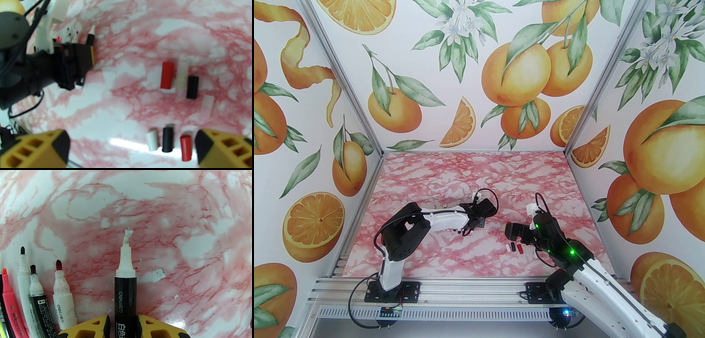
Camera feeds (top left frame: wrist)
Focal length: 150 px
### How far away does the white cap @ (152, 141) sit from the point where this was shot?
190 mm

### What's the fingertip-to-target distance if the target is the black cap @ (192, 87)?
121 mm

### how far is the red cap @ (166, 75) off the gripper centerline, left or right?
right 44 mm

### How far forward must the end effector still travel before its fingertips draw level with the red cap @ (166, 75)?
116 mm

